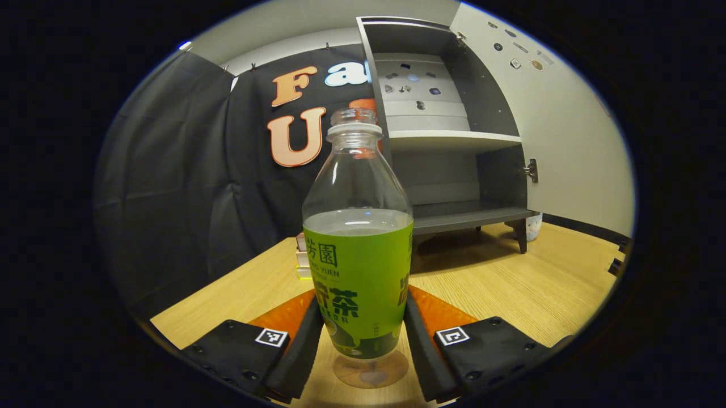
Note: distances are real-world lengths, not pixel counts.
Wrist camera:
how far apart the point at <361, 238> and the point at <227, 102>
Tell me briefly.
Roughly 124.4 centimeters.
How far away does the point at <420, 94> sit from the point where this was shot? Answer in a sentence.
The camera is 58.4 centimeters from the point at <420, 94>.
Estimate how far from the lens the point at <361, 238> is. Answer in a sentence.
It's 8.0 centimeters away.
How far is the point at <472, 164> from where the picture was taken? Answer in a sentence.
The point at <472, 164> sits about 54.7 centimeters away.
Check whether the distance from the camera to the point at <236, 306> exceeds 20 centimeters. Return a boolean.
true
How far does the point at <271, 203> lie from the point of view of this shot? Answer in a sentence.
The point at <271, 203> sits about 86.3 centimeters away.
